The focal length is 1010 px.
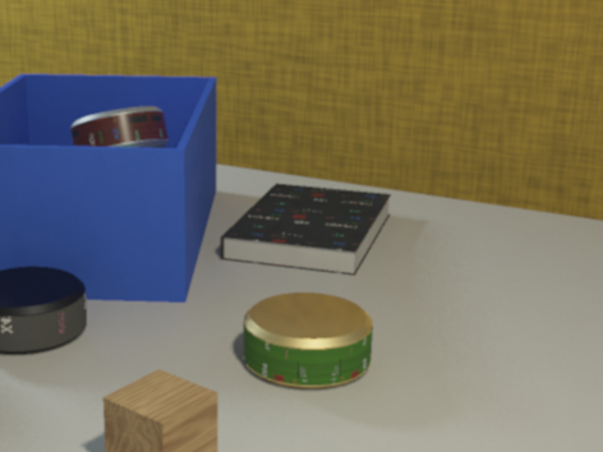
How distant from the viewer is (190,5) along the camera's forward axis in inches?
49.93

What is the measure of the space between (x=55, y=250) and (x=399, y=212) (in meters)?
0.374

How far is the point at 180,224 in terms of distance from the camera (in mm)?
746

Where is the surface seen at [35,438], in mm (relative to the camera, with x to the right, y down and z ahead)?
(-153, 122, 572)

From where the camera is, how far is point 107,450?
54.0 centimetres

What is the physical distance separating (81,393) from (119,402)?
4.21 inches

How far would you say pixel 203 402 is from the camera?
53.3 centimetres

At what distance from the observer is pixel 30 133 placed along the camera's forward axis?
1024 mm

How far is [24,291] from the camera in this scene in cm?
68.7

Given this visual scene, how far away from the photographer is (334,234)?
0.863m

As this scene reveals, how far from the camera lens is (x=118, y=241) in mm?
751

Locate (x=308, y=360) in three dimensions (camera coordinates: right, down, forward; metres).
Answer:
(0.004, 0.084, 0.629)

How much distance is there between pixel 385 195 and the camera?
975 mm

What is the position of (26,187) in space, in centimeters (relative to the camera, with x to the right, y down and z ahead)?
(-20.5, -2.9, 73.7)

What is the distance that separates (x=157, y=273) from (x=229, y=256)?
0.358 ft
